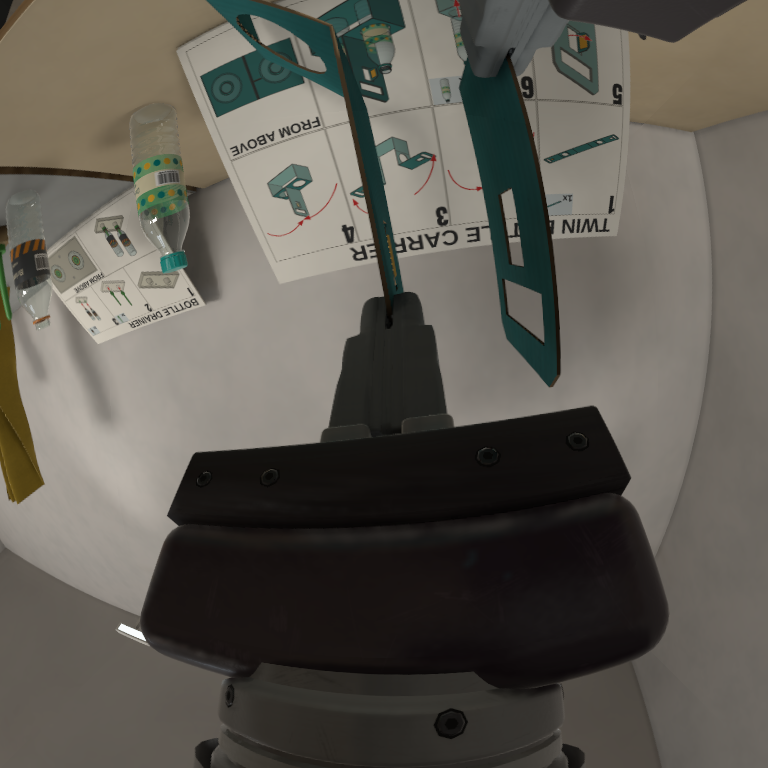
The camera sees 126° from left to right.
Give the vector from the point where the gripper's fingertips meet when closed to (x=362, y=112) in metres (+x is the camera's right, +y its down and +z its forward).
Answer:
(-0.016, -0.112, -0.011)

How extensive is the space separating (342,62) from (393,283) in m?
0.102

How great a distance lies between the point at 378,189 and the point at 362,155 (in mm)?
47

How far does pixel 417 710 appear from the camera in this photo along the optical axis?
0.090 feet

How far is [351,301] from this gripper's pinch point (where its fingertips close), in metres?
0.573

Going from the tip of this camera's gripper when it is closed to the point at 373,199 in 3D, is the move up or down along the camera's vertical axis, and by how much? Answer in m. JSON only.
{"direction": "up", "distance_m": 0.046}

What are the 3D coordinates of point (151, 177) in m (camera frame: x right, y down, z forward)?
(-0.252, -0.224, 0.272)

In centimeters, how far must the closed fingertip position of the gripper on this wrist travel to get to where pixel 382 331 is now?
3.2

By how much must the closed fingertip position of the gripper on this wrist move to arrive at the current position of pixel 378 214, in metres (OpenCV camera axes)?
(-0.008, -0.044, -0.016)

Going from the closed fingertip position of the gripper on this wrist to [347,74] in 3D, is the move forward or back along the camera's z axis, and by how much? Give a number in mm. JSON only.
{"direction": "back", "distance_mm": 47}

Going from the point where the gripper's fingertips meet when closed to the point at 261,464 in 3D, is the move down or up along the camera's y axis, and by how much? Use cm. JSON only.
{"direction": "down", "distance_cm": 4.4}

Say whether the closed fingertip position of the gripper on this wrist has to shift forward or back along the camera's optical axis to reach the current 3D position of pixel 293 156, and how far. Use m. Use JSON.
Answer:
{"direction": "forward", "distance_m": 0.128}

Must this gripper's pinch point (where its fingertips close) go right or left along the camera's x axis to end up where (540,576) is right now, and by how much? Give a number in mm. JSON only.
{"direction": "right", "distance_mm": 17}

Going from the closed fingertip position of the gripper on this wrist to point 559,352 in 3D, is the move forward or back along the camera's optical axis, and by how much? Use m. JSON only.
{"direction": "back", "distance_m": 0.021}

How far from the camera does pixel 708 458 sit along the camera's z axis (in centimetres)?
65.6

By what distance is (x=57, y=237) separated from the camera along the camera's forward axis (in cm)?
46.9

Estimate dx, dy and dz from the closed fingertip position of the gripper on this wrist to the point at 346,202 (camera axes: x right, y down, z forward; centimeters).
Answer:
(-4.4, -15.8, 17.1)

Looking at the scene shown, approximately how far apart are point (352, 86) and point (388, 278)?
9.4 centimetres

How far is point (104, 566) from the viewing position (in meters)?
1.344

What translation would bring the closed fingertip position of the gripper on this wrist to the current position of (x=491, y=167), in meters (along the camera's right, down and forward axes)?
(0.054, -0.093, 0.010)
